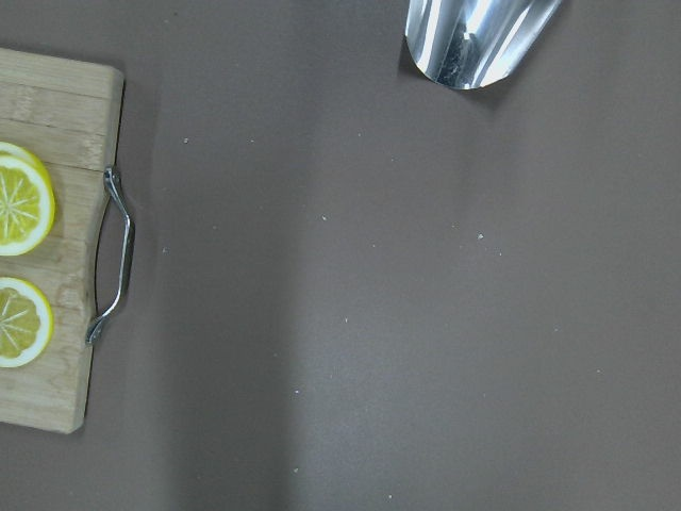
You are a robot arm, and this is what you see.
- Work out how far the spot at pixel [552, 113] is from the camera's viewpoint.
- 31.4 cm
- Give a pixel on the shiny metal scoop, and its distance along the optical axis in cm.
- [474, 36], 29.2 cm
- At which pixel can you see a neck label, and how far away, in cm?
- No neck label in view
